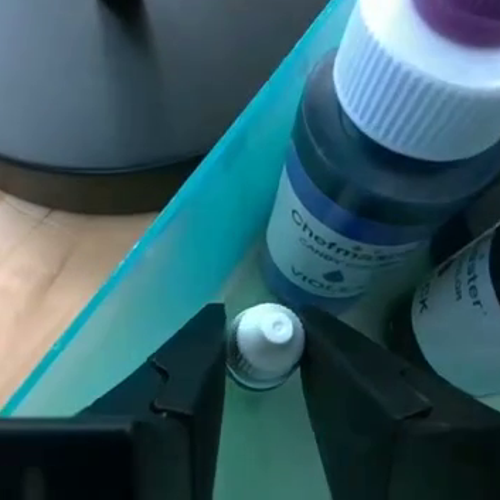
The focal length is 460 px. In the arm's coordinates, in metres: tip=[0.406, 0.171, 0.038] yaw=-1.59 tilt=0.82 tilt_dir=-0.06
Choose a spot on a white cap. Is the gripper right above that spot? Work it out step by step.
White cap: at (436, 94)
Spot straight below the gripper: (269, 329)
Gap right in the image ≈ 0.015 m
Gap up in the image ≈ 0.010 m
Image right, in the arm's axes = (cos(yaw), sin(yaw)) = (cos(-1.59), sin(-1.59)) = (-0.019, -1.000)
Image up, in the arm's axes = (-sin(yaw), cos(yaw)) = (1.000, -0.019)
Move = gap right * image right + gap up * image up = 0.015 * (-0.019, -1.000) + 0.010 * (1.000, -0.019) = (0.010, -0.015) m
Goal = tip + move = (0.406, 0.171) + (0.010, -0.015) = (0.416, 0.156) m
Distance to move = sqrt(0.010^2 + (-0.015)^2) = 0.018 m
Lined up (within 0.02 m)? 0.018 < 0.02, so yes
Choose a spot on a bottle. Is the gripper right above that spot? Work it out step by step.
Bottle: at (408, 115)
Spot straight below the gripper: (269, 329)
Gap right in the image ≈ 0.013 m
Gap up in the image ≈ 0.011 m
Image right, in the arm's axes = (cos(yaw), sin(yaw)) = (cos(-1.59), sin(-1.59)) = (-0.019, -1.000)
Image up, in the arm's axes = (-sin(yaw), cos(yaw)) = (1.000, -0.019)
Move = gap right * image right + gap up * image up = 0.013 * (-0.019, -1.000) + 0.011 * (1.000, -0.019) = (0.011, -0.013) m
Goal = tip + move = (0.406, 0.171) + (0.011, -0.013) = (0.417, 0.158) m
Distance to move = sqrt(0.011^2 + (-0.013)^2) = 0.017 m
Lined up (within 0.02 m)? 0.017 < 0.02, so yes
